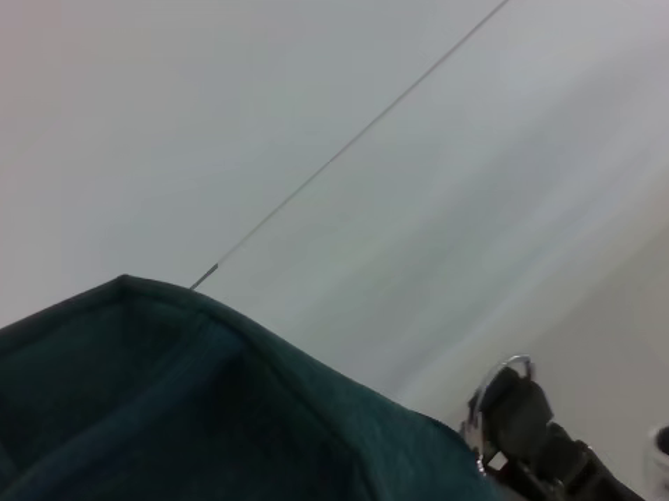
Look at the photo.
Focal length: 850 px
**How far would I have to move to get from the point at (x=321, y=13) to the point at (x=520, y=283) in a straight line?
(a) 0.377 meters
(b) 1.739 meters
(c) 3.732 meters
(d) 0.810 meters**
d

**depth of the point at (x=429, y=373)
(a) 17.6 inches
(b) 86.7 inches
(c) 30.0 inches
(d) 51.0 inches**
d

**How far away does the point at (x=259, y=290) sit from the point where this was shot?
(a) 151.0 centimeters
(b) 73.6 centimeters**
b

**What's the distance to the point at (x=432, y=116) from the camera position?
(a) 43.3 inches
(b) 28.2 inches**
b

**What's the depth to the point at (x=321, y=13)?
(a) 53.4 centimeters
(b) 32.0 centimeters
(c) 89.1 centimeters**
a

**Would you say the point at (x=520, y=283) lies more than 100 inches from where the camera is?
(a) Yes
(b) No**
b

